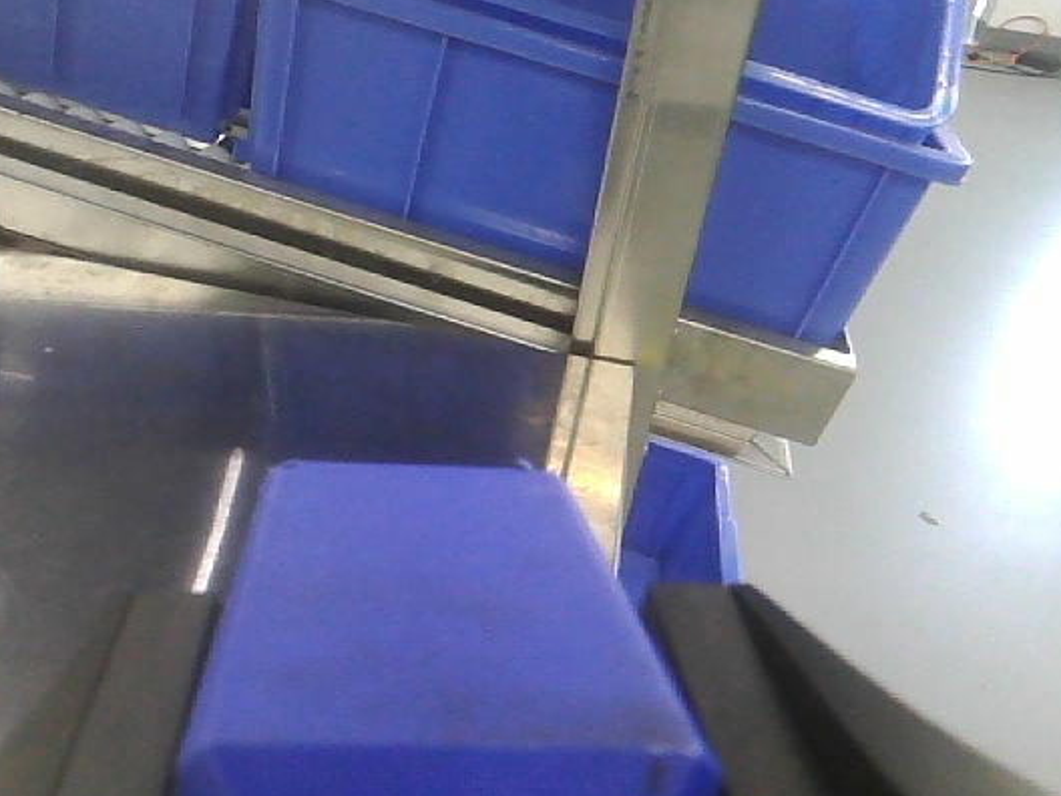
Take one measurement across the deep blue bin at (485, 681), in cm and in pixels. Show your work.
True span ≈ 3.8 cm
Edges: (203, 681), (670, 681)
Apparent span = 670 − 203 = 467 px
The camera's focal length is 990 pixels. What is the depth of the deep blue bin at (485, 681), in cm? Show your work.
Distance = focal length × true span ÷ apparent span = 990 × 3.8 ÷ 467 = 8.1 cm
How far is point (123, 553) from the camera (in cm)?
45.9
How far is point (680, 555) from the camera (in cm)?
127.9
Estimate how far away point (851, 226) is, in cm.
64.9
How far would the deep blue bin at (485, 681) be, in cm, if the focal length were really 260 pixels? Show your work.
Distance = focal length × true span ÷ apparent span = 260 × 3.8 ÷ 467 = 2.1 cm
